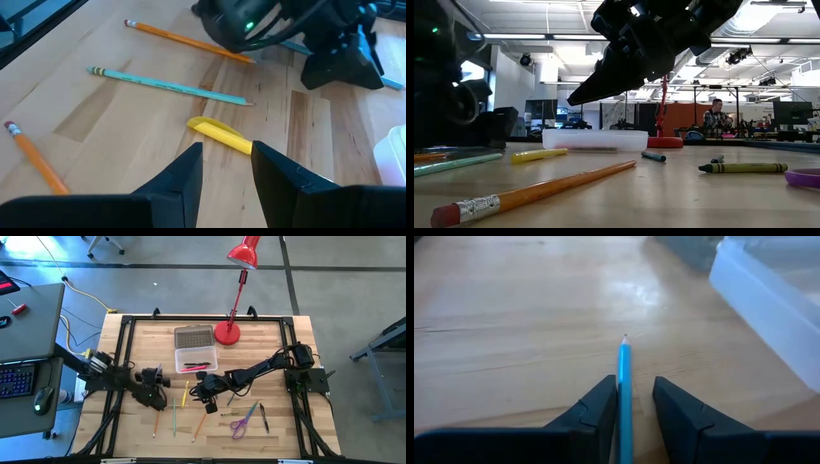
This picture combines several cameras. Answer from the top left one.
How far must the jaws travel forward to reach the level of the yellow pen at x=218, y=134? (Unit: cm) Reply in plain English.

The yellow pen at x=218, y=134: 7.3 centimeters.

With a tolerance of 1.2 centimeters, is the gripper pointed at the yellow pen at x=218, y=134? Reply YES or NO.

NO

